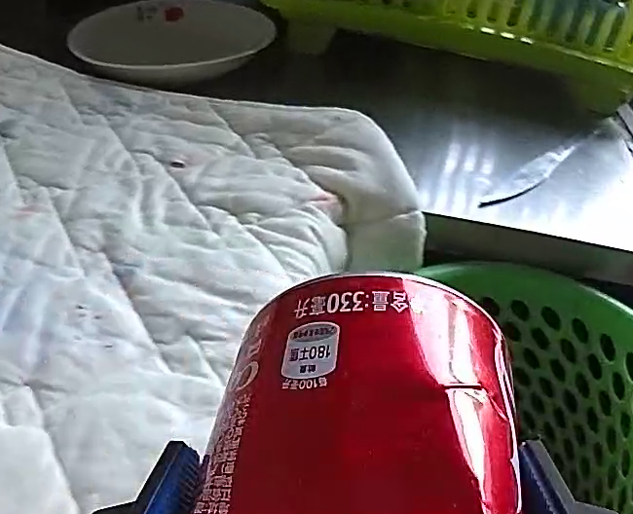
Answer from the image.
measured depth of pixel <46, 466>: 21.2 cm.
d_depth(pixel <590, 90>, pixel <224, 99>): 7.9 cm.
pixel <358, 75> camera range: 52.3 cm.
